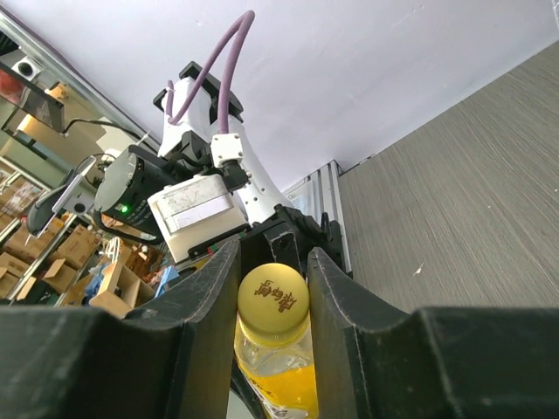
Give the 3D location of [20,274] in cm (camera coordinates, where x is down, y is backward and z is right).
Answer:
(58.8, -303.8, -233.8)

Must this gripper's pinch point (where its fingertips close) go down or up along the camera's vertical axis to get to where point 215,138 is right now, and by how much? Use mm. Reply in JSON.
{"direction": "up", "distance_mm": 65}

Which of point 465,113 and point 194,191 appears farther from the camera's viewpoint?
point 465,113

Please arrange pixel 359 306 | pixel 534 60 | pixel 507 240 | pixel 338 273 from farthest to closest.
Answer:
pixel 534 60, pixel 507 240, pixel 338 273, pixel 359 306

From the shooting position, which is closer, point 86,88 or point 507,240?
point 507,240

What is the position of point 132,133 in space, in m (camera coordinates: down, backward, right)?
(-0.169, -0.757, -0.330)

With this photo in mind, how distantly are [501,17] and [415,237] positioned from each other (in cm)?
43.6

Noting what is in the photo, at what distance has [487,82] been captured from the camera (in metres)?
0.64

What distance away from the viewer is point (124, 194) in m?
0.26

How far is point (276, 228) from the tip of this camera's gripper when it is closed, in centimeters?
10.3

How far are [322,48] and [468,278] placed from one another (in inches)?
19.23

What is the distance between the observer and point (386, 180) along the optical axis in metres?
0.64

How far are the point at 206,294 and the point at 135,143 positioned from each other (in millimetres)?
776

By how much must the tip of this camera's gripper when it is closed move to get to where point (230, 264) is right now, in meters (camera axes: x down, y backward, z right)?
(0.000, 0.035, -0.014)

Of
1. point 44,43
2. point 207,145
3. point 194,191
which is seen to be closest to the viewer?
point 194,191

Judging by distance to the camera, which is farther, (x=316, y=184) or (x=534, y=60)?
(x=316, y=184)

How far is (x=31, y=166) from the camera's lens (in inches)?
139.08

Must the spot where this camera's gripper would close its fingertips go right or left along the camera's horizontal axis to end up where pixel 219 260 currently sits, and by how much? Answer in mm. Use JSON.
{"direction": "left", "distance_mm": 18}

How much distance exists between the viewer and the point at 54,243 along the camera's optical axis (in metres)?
3.33

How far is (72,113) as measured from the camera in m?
0.73

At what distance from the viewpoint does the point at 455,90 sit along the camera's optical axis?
0.69 meters

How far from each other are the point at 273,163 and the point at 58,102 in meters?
0.46

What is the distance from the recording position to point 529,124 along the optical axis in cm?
49.3

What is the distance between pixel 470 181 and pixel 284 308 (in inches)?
18.70

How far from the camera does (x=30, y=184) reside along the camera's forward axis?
3450 mm

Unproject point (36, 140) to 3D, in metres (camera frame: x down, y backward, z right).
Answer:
(-0.717, -3.557, -2.571)

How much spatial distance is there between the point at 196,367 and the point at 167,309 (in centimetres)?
1.4
